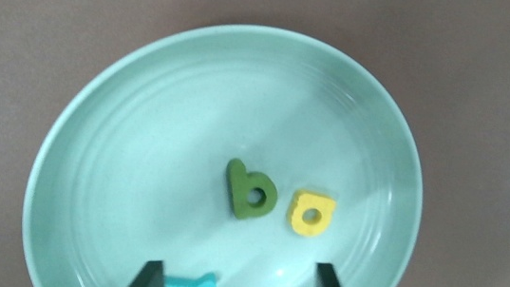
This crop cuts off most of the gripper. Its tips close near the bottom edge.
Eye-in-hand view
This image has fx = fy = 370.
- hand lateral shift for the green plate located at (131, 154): left 2 in
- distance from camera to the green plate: 7 in
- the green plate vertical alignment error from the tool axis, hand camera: up 2 in
